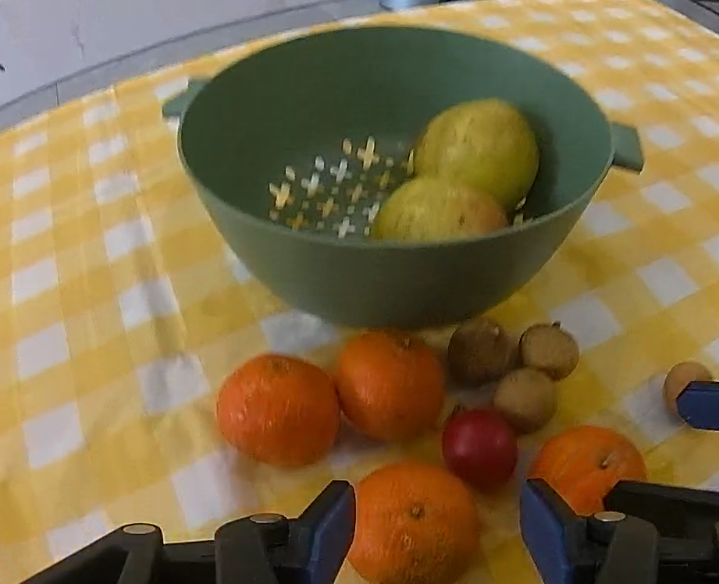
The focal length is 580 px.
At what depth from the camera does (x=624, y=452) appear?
184mm

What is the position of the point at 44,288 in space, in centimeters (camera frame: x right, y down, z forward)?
(-17.9, -0.6, 29.6)

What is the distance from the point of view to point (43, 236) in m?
0.326

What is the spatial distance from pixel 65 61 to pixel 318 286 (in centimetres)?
154.5

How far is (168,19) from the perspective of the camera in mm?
1448

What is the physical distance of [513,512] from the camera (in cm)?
20.5

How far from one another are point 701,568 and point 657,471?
0.148 m

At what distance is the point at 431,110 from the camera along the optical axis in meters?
0.340

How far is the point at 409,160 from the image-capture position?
353 millimetres

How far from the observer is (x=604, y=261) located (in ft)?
0.971

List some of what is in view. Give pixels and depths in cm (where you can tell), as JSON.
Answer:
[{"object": "green colander bowl", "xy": [294, 199], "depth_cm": 33.2}, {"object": "red plum", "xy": [480, 449], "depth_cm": 20.5}, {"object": "small brown fruit", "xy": [683, 382]}]

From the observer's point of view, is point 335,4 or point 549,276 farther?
point 335,4

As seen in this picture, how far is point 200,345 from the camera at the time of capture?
26.5 centimetres

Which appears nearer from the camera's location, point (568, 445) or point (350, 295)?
point (568, 445)

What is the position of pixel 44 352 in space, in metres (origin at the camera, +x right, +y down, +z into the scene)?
(-0.162, 0.026, 0.266)

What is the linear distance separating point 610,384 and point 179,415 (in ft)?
0.626

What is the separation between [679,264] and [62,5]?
156.6cm

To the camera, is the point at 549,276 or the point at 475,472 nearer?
the point at 475,472
